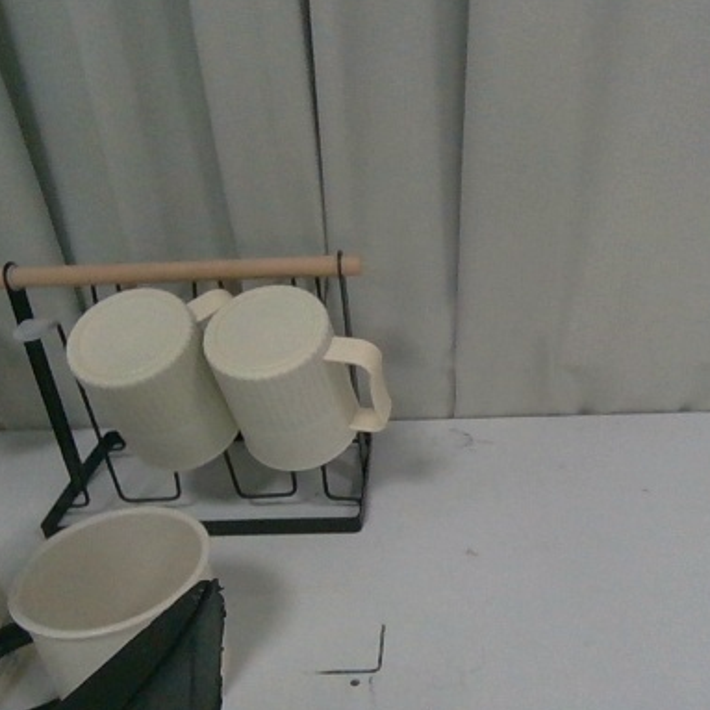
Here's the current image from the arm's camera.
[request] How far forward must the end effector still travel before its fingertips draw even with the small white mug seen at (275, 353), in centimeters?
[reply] 31.2 centimeters.
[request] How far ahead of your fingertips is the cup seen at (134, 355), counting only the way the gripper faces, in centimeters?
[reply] 31.1 centimeters.
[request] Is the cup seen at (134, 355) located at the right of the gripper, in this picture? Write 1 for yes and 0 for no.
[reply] 0
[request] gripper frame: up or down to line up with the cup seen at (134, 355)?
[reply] Down.
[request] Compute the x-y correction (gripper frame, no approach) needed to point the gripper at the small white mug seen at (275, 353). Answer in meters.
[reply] 0.101 meters to the left; 0.111 meters down.
